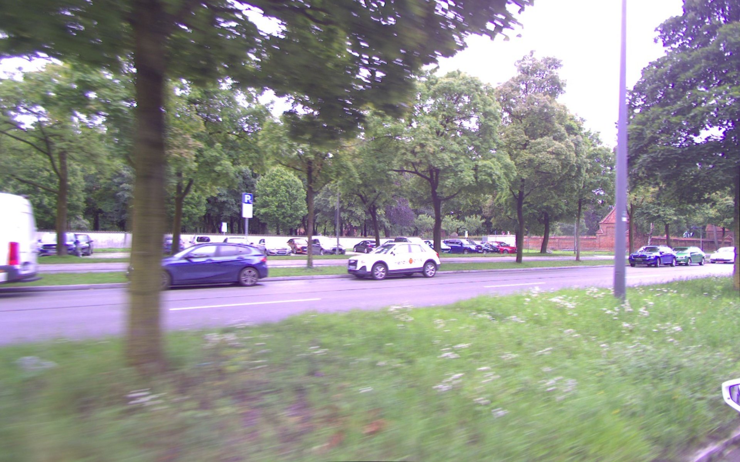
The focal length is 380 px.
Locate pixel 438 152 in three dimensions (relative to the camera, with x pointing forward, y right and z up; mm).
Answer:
(18282, 3186, 3765)

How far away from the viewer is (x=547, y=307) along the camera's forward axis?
6606 mm

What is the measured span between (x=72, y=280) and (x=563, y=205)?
34526 millimetres

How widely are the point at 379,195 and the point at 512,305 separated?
19.2m

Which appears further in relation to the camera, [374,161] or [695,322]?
[374,161]

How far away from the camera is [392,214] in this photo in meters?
59.4

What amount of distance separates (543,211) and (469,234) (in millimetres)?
30640

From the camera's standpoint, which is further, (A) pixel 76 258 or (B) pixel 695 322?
(A) pixel 76 258

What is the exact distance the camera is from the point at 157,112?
10.3 ft

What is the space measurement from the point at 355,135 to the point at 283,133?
1003 mm

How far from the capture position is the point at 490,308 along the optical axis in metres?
6.78

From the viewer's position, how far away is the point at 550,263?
2468 centimetres

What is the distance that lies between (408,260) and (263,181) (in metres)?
35.5

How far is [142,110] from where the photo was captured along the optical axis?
3025 millimetres

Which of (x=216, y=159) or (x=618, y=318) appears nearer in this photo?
(x=618, y=318)

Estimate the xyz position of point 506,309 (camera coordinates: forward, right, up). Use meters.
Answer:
(6.47, 2.28, -1.25)

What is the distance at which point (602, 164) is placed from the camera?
27.6 m

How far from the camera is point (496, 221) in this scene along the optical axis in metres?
42.9

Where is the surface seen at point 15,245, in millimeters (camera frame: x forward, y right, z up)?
(9808, -9240, -284)

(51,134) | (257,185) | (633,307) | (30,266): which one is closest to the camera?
(633,307)

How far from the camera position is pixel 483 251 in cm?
3250

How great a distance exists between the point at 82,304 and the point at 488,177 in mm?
16103

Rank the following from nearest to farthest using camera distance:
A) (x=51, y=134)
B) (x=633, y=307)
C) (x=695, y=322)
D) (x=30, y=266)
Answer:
(x=695, y=322), (x=633, y=307), (x=30, y=266), (x=51, y=134)
